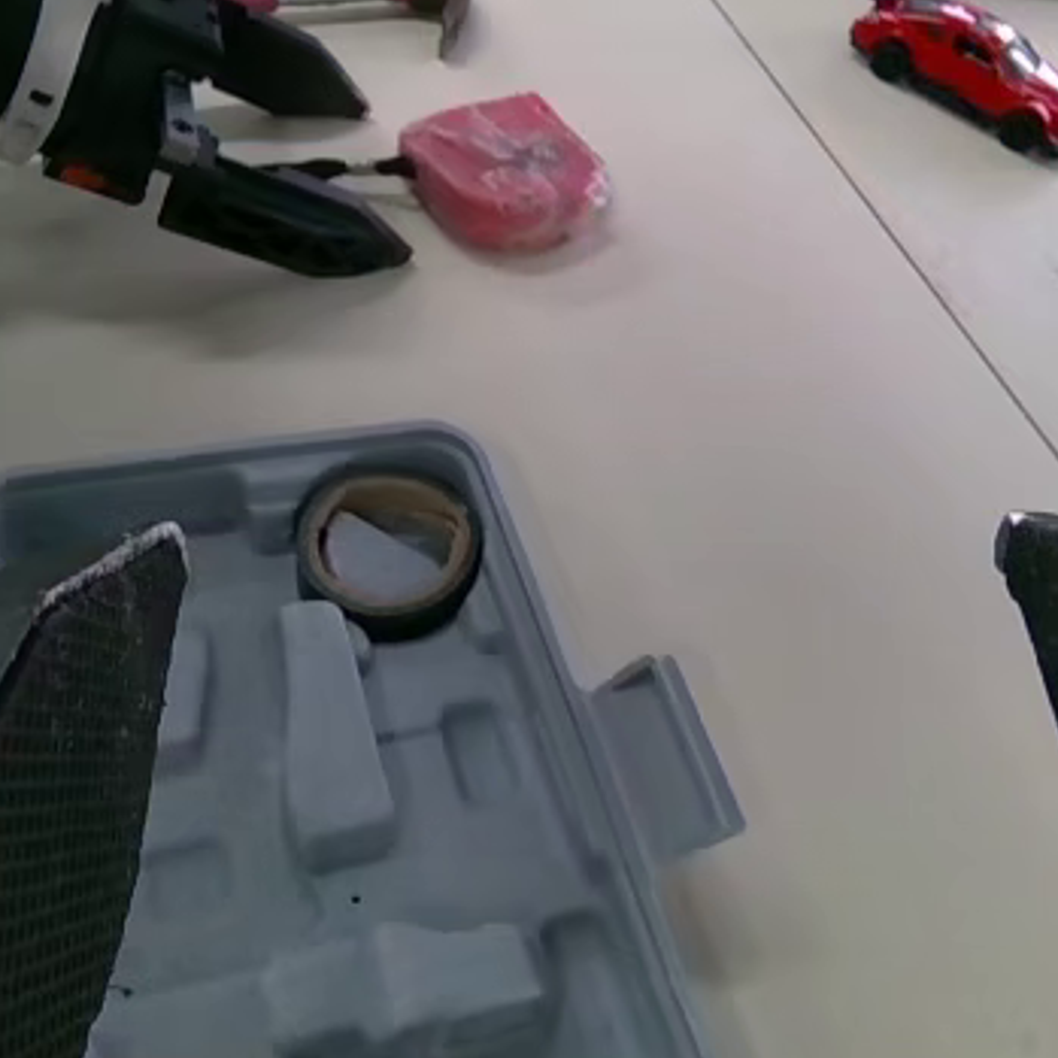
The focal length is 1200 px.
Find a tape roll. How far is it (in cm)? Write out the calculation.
Location: (386, 538)
Edges: (298, 556), (480, 556)
Size in the image = 480 - 298 = 182 px
Real size ≈ 4.2 cm
Distance from the camera = focal length × real size / size in the image = 1200 × 4.2 / 182 = 27.7 cm
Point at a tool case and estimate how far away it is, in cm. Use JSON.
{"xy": [401, 962], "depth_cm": 21.6}
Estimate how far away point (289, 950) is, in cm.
22.1
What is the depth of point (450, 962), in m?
0.216
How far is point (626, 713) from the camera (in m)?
0.246
